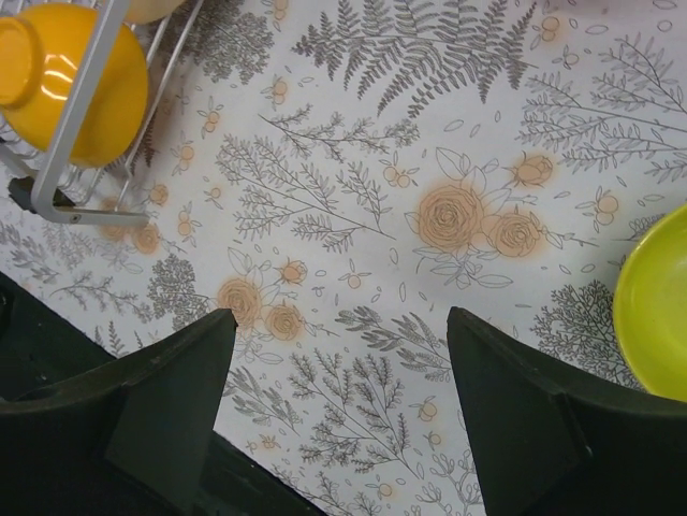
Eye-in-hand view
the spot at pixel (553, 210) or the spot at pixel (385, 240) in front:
spot at pixel (553, 210)
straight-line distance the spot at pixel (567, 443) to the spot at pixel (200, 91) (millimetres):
342
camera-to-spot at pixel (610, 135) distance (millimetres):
234
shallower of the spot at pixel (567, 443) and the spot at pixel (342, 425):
spot at pixel (567, 443)
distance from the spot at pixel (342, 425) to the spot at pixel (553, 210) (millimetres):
201
